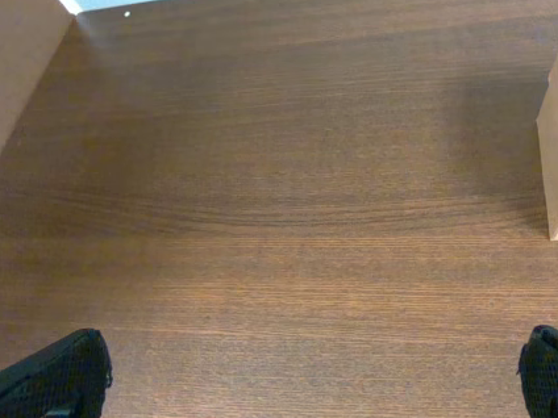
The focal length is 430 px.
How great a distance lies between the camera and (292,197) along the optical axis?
440 mm

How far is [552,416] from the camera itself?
0.263 ft

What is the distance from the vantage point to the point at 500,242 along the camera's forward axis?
0.355m

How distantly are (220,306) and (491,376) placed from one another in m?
0.237

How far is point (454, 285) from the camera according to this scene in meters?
0.350

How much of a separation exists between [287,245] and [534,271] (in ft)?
0.719

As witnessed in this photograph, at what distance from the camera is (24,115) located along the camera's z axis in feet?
2.099

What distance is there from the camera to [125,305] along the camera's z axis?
0.436m

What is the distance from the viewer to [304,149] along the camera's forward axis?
46.6 centimetres

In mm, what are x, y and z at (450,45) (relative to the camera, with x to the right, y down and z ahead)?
(201, -192, 479)

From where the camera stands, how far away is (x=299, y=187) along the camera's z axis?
0.444m

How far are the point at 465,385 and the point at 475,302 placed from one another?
66mm

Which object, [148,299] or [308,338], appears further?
[148,299]

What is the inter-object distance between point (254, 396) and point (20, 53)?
592 mm

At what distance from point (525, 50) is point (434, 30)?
0.108 m

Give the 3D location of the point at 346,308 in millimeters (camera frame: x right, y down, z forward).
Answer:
(59, 86, 368)

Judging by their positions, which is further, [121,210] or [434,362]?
[121,210]

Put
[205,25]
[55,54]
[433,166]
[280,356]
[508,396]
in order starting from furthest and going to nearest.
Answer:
[55,54] → [205,25] → [433,166] → [280,356] → [508,396]

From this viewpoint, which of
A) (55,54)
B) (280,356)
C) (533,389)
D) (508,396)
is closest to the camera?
(533,389)

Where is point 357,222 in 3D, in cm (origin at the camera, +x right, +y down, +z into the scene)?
(7.5, 1.3, 40.5)

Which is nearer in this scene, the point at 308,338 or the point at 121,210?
the point at 308,338

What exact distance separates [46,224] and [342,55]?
1.321ft

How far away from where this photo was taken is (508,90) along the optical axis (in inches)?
16.81
